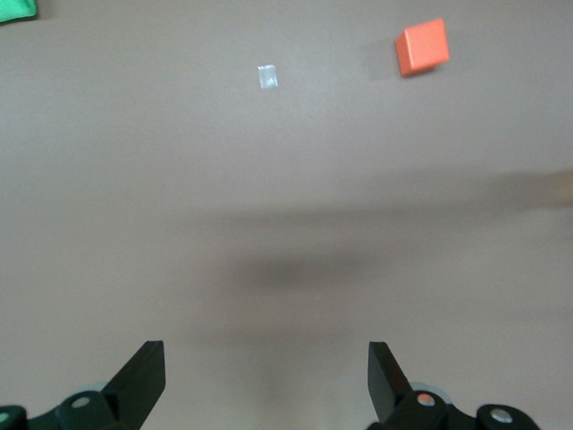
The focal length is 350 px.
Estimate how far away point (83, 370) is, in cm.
62.6
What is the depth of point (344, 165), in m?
0.521
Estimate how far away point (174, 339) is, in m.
0.604
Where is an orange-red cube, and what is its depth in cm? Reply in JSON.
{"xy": [423, 49], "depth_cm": 43.8}
